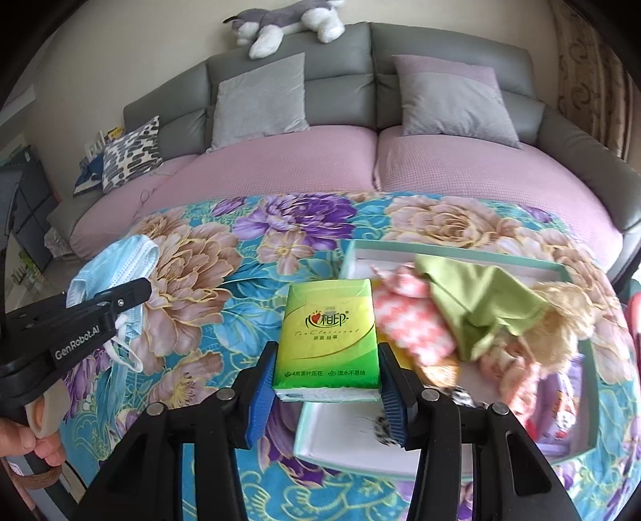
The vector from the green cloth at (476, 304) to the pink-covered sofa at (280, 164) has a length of 21.2 inches.
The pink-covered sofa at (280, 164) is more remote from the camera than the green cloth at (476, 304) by 14.4 inches.
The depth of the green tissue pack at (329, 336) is 4.4 inches.
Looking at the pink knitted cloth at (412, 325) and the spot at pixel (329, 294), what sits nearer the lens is the spot at pixel (329, 294).
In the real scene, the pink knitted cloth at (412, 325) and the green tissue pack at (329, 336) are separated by 4.0 inches, point to point.
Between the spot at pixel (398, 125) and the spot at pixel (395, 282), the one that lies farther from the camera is the spot at pixel (398, 125).
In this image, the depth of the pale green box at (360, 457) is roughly 6.5 inches.
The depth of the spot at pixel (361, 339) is 4.3 inches.
